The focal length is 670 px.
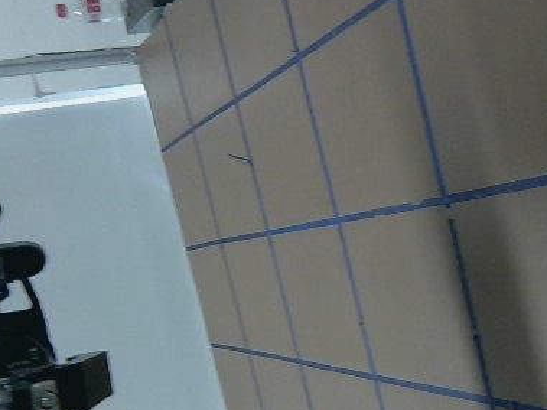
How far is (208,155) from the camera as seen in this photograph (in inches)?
53.69

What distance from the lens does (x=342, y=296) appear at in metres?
1.015

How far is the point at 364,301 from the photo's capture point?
0.963m

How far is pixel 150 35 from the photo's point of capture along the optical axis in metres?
1.515

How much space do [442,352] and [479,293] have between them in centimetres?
11.8

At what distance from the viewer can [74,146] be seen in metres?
2.105

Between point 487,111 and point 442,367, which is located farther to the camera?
point 442,367

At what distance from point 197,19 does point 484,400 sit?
2.800ft

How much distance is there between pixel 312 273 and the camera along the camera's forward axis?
1.084m

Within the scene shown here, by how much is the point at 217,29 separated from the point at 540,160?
72.0 centimetres

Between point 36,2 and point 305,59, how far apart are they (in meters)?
1.440

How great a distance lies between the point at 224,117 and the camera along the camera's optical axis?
49.65 inches

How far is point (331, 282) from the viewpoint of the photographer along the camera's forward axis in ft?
3.405

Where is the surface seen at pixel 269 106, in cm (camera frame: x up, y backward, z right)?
(15.8, -109.5, -0.7)

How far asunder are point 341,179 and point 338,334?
0.858 ft

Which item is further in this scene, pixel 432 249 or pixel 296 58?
pixel 296 58

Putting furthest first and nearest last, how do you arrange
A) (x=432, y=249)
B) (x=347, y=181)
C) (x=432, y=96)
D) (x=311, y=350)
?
1. (x=311, y=350)
2. (x=347, y=181)
3. (x=432, y=249)
4. (x=432, y=96)

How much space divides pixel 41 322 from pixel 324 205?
584 millimetres

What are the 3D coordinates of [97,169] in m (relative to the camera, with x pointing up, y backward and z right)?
(0.109, -2.117, -0.547)

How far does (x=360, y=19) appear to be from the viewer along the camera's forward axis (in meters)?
0.843

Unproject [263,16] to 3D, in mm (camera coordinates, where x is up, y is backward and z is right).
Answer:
(287, -1053, -15)

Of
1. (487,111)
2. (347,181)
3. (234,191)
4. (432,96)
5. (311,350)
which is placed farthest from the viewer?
(234,191)

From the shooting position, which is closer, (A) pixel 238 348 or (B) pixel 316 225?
(B) pixel 316 225
